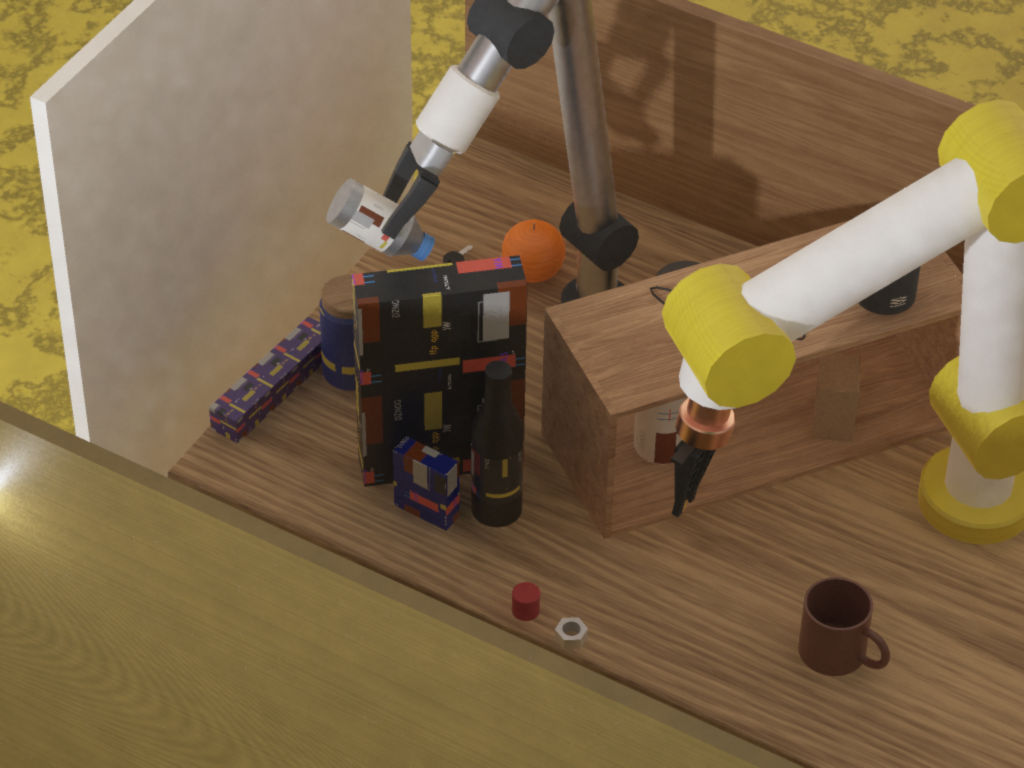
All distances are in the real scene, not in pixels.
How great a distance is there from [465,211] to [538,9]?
0.63 meters

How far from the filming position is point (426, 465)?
3.40 metres

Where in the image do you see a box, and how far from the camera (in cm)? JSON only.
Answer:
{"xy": [433, 354], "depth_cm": 336.2}

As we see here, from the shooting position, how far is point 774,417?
3.58m

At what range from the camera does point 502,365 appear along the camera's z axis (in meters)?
3.32

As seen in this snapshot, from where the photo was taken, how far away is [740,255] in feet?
11.43

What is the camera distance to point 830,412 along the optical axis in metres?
3.52

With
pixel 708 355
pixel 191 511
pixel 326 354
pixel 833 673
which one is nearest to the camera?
pixel 191 511

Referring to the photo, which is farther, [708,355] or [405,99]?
[405,99]

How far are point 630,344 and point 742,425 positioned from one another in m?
0.25

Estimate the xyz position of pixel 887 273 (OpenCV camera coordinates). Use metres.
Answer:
(0.389, -0.115, 3.081)

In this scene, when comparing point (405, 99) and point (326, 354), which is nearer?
point (326, 354)

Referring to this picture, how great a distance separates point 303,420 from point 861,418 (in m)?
0.67

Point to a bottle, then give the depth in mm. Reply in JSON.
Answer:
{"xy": [497, 452], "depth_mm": 3367}

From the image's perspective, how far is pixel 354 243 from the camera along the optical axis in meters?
4.00

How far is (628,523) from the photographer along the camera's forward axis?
11.332 feet

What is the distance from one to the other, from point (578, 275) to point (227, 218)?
0.44m

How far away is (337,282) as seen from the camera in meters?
3.54

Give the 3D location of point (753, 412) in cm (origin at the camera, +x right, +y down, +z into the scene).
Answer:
(29.1, 3.4, 358.1)
